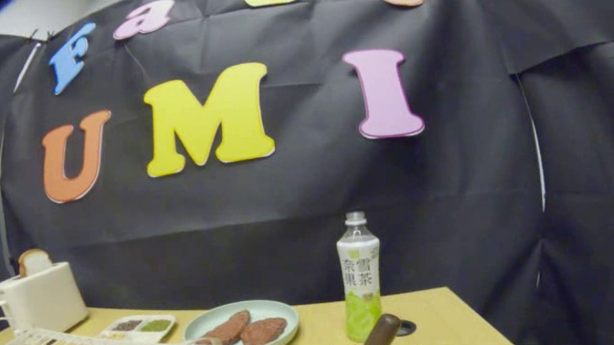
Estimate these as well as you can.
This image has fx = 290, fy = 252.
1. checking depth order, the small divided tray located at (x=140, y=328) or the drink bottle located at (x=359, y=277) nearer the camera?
The drink bottle is closest.
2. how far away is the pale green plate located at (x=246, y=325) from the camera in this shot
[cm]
Estimated at 44.8 cm.
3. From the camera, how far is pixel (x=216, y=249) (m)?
0.698 m.
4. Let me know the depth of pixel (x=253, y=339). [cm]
Roughly 37.5 cm from the viewpoint.
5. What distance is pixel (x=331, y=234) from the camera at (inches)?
Depth: 27.4 in.
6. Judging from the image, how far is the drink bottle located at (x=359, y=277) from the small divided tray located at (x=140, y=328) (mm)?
About 473 mm.
